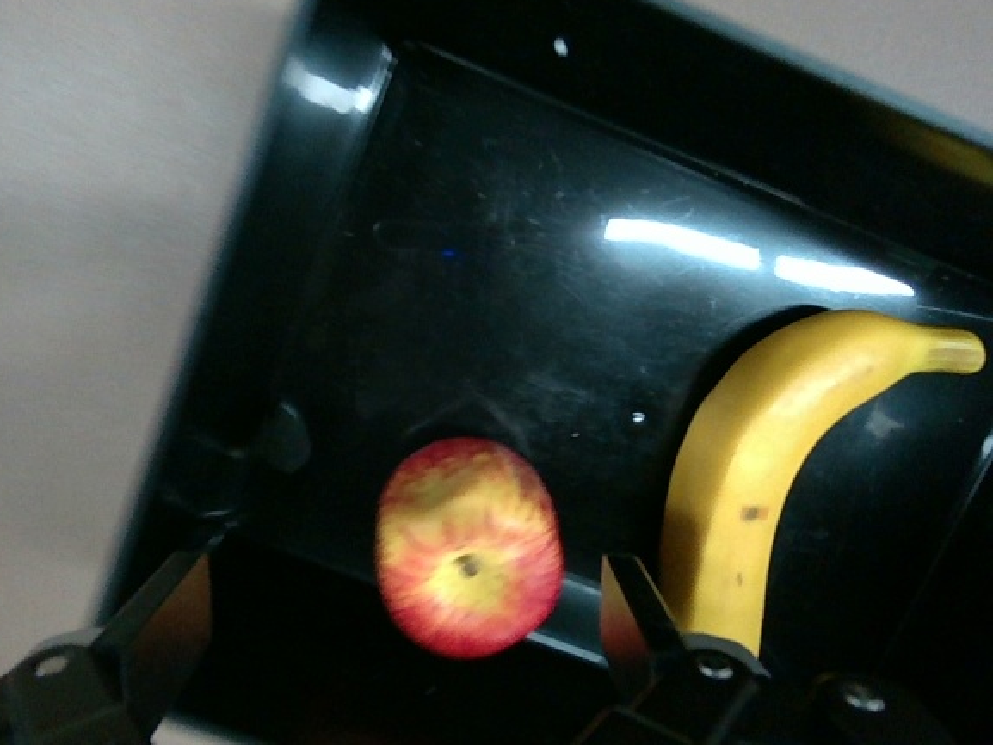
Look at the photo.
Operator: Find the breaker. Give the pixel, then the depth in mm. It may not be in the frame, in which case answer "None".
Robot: None
Operator: Based on the wrist camera image, which vertical direction must the end effector shift to point directly at the banana at column 752, row 453? It may not be in the frame, in which case answer "None".
Robot: up
Operator: Where in the image do you see the apple, and how far from the camera (in mm)? It may not be in the frame, in which case answer "None".
Robot: column 468, row 547, 221 millimetres
